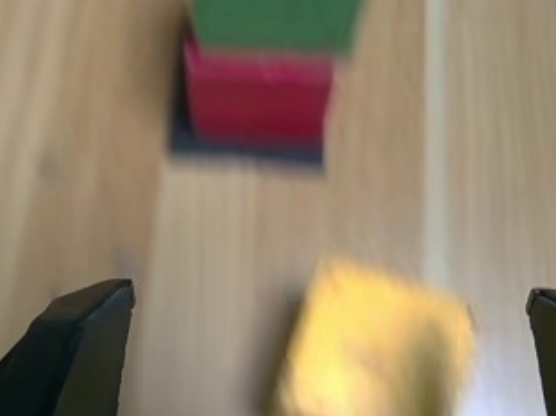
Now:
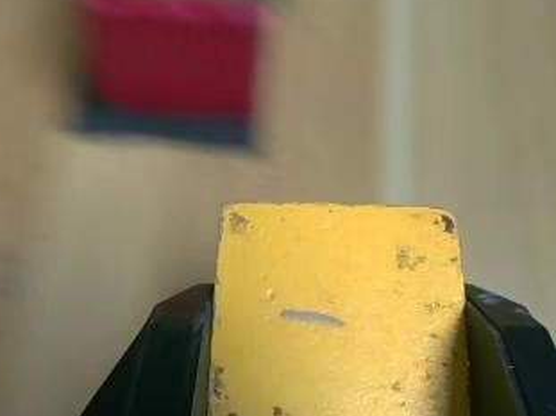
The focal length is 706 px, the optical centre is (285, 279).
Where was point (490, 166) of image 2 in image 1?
[516, 185]
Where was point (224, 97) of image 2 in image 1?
[296, 132]
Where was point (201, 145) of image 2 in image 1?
[278, 173]
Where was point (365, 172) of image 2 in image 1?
[413, 192]
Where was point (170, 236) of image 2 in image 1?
[258, 250]
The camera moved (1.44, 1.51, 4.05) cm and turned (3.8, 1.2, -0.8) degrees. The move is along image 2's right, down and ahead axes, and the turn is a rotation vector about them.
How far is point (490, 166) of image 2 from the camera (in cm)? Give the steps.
Match in image 1: (516, 185)
Lens distortion: small
Without the rotation = (516, 185) rotated by (-3.8, -1.2, 0.8) degrees = (499, 236)
Disparity in y = 236 - 166 = 70 px
Pixels from centre = 236 - 279 = -43 px
Depth = (focal length · move down - pixels from centre · move ahead) / disparity = (706 · 1.51 - (-43) · 4.05) / 70 = (1066.06 - (-174.15)) / 70 = 1240.21 / 70 = 17.7 cm
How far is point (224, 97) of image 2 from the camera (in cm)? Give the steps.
Match in image 1: (296, 132)
Lens distortion: small
Without the rotation = (296, 132) rotated by (-3.8, -1.2, 0.8) degrees = (283, 180)
Disparity in y = 180 - 97 = 83 px
Pixels from centre = 180 - 279 = -99 px
Depth = (focal length · move down - pixels from centre · move ahead) / disparity = (706 · 1.51 - (-99) · 4.05) / 83 = (1066.06 - (-400.95)) / 83 = 1467.01 / 83 = 17.7 cm
